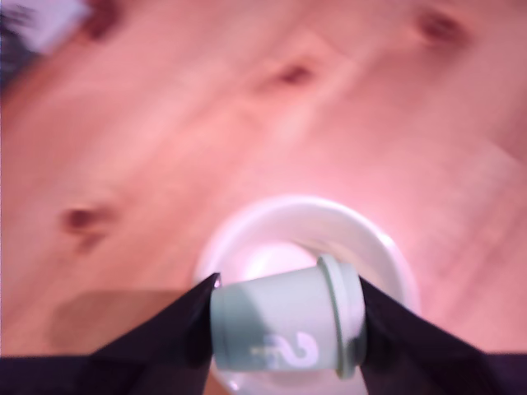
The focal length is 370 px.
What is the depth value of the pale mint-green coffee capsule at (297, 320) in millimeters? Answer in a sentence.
The z-distance from the camera to the pale mint-green coffee capsule at (297, 320) is 100 millimeters.
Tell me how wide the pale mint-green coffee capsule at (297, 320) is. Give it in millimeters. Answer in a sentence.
The pale mint-green coffee capsule at (297, 320) has a width of 27 millimeters.
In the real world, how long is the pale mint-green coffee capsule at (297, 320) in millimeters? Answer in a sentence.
The true length of the pale mint-green coffee capsule at (297, 320), not its pixel size, is 42 millimeters.
